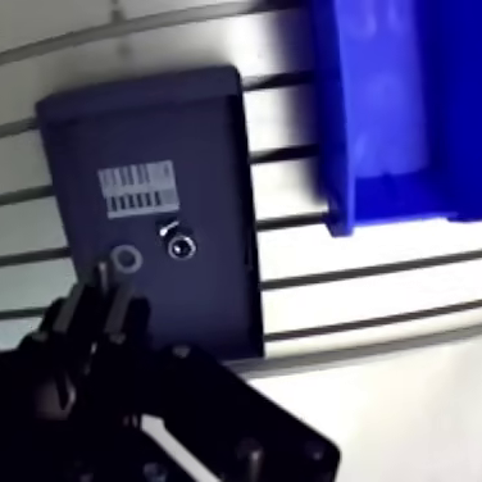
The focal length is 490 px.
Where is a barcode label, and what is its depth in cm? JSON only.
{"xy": [137, 185], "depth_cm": 32.7}
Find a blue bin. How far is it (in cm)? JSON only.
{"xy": [413, 66], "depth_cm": 28.6}
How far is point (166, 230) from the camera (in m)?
0.335
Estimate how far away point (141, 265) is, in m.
0.357
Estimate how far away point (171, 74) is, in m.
0.287
